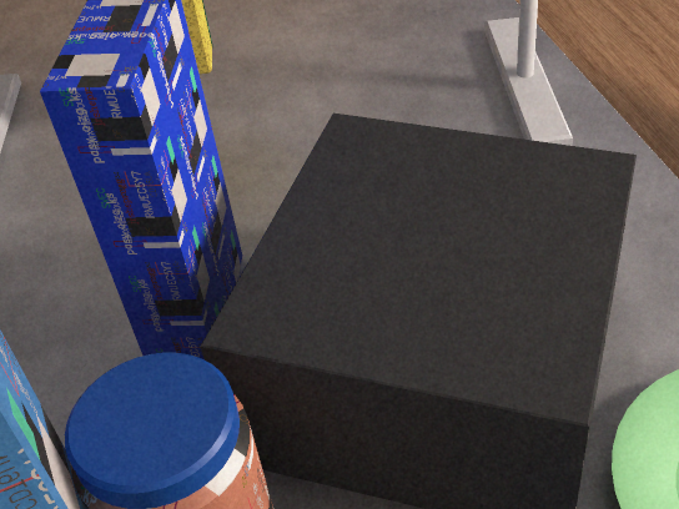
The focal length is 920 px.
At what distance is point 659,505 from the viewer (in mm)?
415

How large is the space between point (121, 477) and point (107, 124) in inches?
5.78

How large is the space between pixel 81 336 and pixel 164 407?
0.647ft

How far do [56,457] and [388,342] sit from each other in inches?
5.44

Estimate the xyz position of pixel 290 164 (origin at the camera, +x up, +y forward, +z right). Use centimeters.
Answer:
(6.3, 63.6, -3.4)

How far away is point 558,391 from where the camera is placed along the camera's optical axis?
0.365 metres

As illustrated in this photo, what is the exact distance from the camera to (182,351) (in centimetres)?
49.9

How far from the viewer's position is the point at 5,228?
2.018 ft

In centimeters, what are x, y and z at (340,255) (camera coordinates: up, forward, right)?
(0.0, 43.3, 0.0)

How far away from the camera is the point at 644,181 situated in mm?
589

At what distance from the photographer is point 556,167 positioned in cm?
46.2

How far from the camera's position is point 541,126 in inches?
24.43

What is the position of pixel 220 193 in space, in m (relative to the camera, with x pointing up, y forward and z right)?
(0.034, 0.521, -0.067)

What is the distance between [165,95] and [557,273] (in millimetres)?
196

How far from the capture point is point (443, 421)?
0.382 metres

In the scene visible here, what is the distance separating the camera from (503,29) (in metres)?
0.712

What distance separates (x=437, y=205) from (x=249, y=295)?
10.4 centimetres
